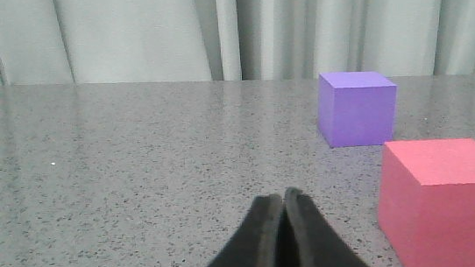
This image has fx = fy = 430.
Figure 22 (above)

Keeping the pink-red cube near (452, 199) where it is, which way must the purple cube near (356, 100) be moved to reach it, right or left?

right

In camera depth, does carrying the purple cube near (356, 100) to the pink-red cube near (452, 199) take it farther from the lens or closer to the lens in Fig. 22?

closer

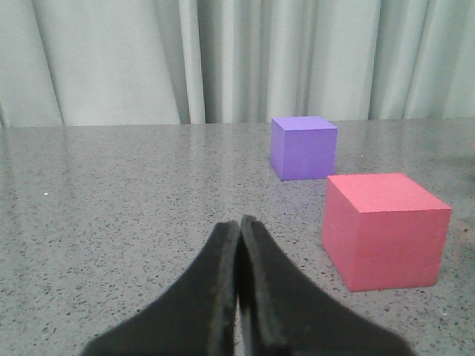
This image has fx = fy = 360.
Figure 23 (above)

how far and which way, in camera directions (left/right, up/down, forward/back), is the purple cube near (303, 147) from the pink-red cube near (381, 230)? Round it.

2 cm left; 6 cm up; 17 cm forward

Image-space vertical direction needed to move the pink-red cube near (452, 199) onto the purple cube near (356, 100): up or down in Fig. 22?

up

